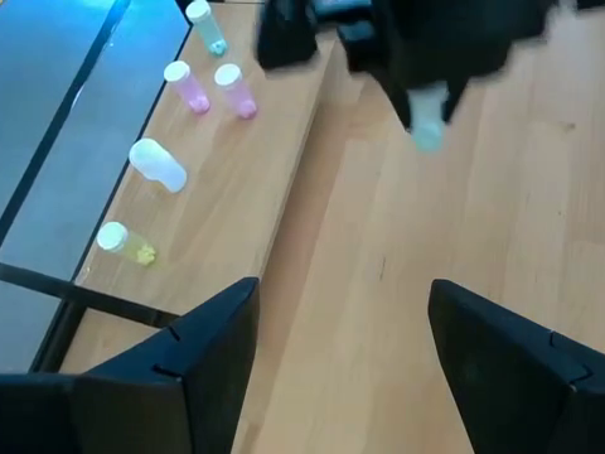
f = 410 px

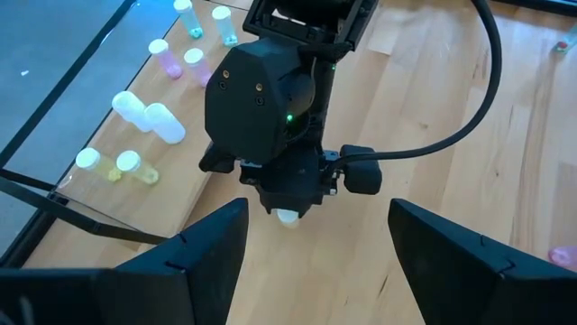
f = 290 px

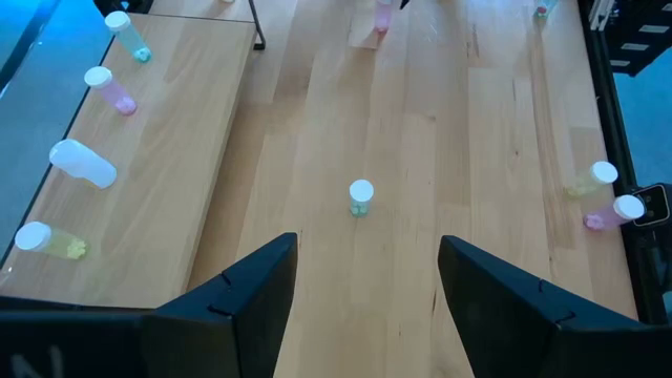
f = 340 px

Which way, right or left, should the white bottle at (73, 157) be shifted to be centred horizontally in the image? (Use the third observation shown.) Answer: Right
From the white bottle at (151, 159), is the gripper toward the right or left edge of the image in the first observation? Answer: Right
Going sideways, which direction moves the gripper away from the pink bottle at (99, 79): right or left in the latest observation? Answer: Right
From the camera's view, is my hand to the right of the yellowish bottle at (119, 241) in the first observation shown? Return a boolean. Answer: True
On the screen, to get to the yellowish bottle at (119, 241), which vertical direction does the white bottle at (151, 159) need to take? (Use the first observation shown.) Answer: Down
